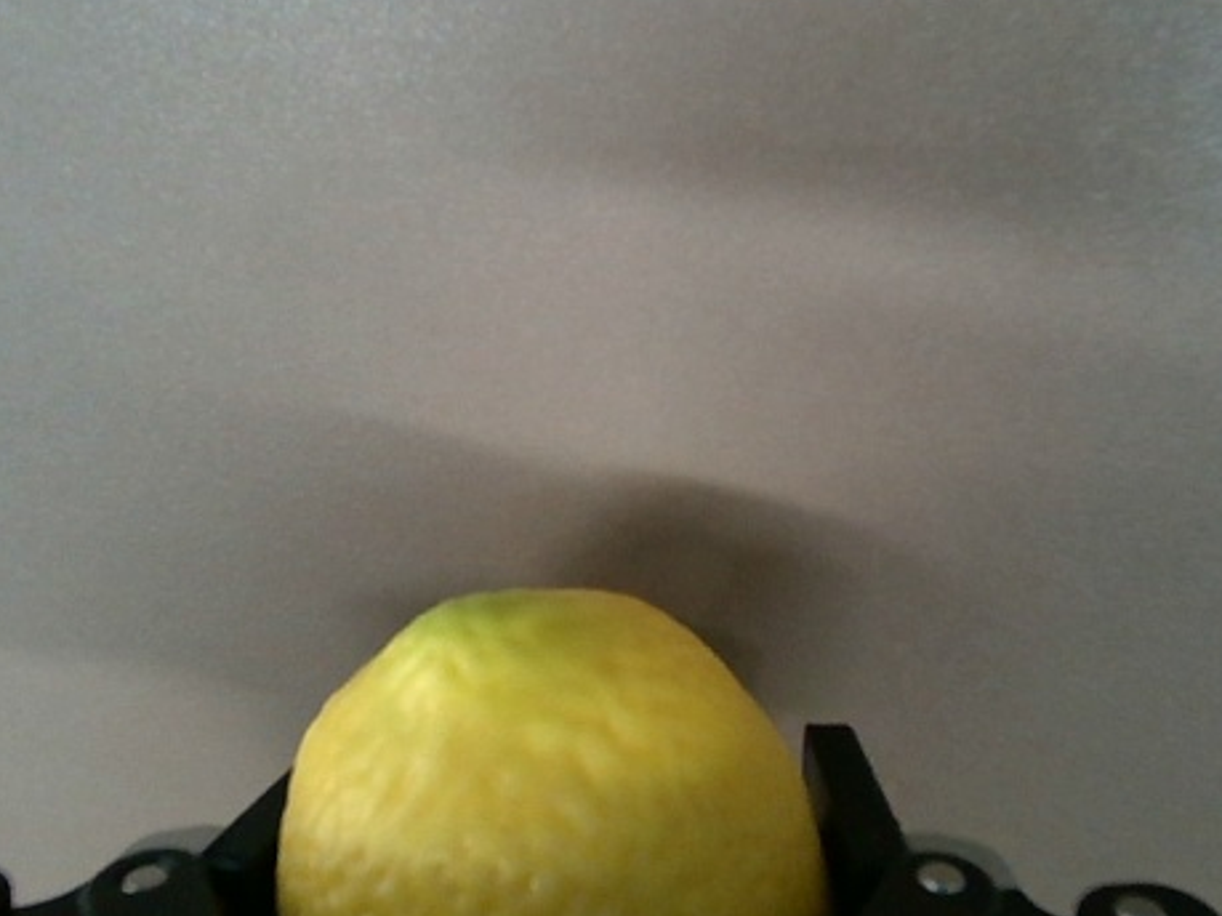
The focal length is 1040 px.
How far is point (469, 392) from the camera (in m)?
0.151
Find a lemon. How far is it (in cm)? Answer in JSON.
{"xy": [552, 829], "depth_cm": 10.0}
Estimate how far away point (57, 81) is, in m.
0.140
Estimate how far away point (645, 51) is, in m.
0.132
